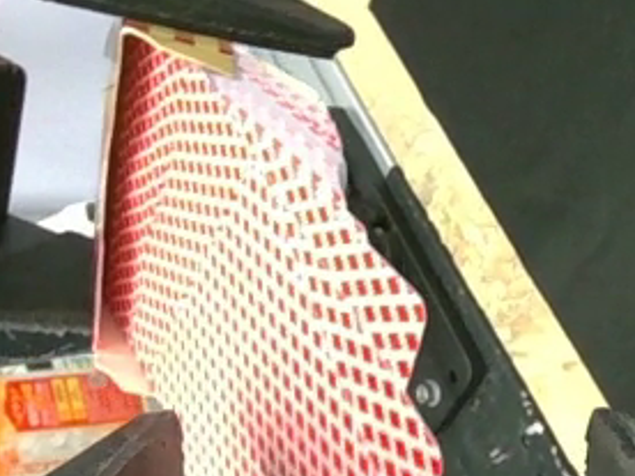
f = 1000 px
Along the viewing direction, how far away is the spot at <350, 290> (millimetres)? No need to be exact. approx. 127 millimeters
Tell which is farther away: the spot at <72, 175> or the spot at <261, 277>. the spot at <72, 175>
Work out how far the spot at <113, 125> is from the camera's viewpoint. Give it in millimetres. No need to be exact. approx. 190 millimeters
